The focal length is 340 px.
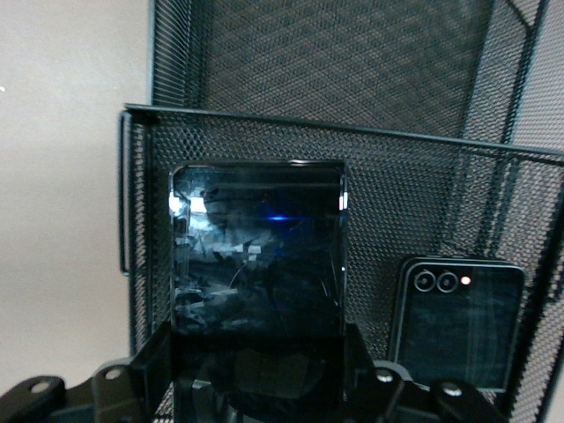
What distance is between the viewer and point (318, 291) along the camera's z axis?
0.475 ft

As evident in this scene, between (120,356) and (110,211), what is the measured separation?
153 mm

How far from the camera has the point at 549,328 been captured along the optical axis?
202mm

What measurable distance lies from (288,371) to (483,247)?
0.203 meters

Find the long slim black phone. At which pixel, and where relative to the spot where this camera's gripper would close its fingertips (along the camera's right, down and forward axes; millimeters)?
[256, 241], offset (-1, -47, -19)

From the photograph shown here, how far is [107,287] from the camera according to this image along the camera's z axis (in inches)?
12.97

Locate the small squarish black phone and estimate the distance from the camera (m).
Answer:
(456,322), 0.203 m

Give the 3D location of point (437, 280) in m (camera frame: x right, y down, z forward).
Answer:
(0.089, 0.040, 0.198)

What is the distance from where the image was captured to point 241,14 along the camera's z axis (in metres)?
0.281

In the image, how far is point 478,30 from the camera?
296mm

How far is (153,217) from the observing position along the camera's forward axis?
0.625ft

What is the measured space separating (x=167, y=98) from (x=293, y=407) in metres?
0.177

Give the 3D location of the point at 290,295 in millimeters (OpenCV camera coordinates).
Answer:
(3, 35, 145)

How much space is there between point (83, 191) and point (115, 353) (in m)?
0.169

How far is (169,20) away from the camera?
0.180 m

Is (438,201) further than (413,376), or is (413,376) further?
(438,201)

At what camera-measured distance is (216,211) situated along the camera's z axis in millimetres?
144

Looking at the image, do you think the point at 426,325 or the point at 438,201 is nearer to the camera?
the point at 426,325

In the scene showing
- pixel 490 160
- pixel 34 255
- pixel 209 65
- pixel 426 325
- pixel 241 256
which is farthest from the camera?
pixel 34 255
